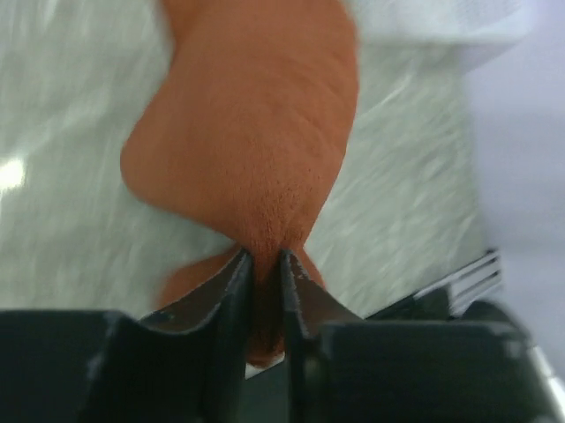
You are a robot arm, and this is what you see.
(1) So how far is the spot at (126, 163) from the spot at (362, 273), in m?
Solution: About 0.350 m, straight-line.
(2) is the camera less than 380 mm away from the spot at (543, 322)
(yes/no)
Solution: no
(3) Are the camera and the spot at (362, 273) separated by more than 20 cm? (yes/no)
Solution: yes
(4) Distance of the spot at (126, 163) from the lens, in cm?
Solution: 32.5 cm, roughly.
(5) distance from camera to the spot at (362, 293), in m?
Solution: I'd say 0.506 m.
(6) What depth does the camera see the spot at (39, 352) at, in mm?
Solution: Maybe 32 mm.
